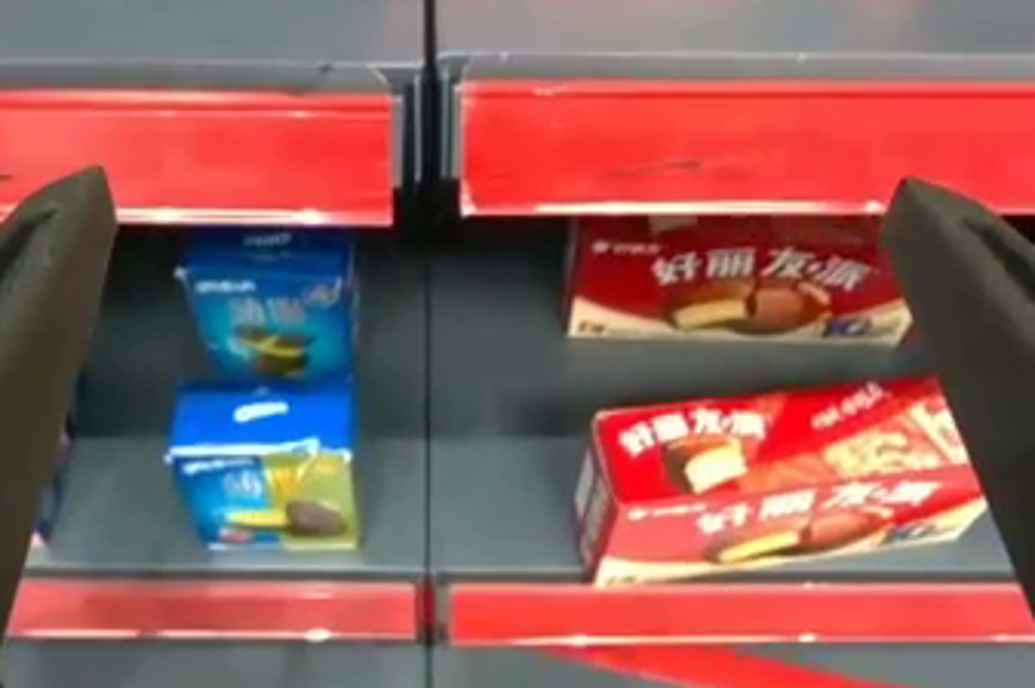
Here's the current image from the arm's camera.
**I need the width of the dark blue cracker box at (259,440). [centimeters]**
9.5

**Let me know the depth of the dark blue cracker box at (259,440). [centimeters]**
52.8

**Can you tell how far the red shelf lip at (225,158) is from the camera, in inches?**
11.5

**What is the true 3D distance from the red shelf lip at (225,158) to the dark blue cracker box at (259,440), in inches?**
10.7

